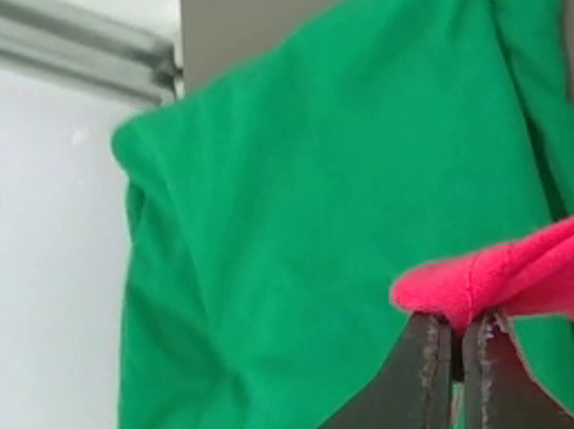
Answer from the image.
measured depth of the point at 311,401 = 282 mm
the point at 362,340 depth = 277 mm
lens-to-point at 54,271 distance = 439 mm
estimated depth of the point at 161,273 = 365 mm
the point at 485,21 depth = 272 mm
